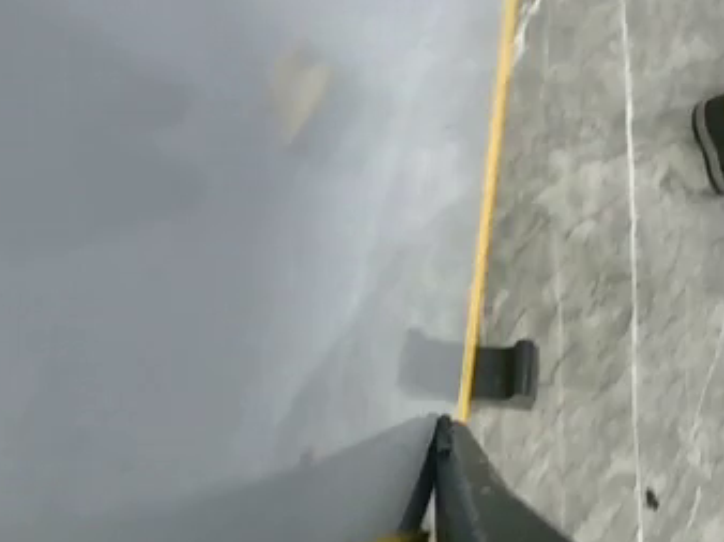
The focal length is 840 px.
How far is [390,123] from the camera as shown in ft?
0.70

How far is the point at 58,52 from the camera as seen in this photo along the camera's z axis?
0.539 feet

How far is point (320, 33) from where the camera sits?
0.667 feet

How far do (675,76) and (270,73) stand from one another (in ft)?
0.64

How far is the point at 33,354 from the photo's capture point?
0.15 m

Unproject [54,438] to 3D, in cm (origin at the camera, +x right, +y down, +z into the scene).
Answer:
(-5.5, 3.0, 15.1)

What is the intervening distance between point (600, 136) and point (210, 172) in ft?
0.51

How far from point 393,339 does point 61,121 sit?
8.6cm

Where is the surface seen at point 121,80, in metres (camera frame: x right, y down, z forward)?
(-0.047, -0.037, 0.171)

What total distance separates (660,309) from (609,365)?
3.9cm

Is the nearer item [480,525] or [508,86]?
[480,525]

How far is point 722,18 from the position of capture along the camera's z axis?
0.35 meters

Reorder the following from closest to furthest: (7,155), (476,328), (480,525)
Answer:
1. (480,525)
2. (7,155)
3. (476,328)

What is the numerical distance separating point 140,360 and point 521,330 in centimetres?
12.0

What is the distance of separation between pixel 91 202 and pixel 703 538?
24.0 centimetres

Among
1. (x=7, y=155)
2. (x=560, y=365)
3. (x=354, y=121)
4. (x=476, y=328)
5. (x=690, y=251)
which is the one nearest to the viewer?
(x=7, y=155)

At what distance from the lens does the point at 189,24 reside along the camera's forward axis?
0.18 meters

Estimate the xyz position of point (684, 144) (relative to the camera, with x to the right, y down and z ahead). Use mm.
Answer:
(124, -48, 319)

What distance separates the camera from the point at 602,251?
27.5 centimetres

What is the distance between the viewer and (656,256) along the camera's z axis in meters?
0.29

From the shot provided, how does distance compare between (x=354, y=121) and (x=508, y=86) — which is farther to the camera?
(x=508, y=86)

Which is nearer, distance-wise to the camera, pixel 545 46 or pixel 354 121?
pixel 354 121

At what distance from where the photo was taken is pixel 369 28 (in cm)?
21.4
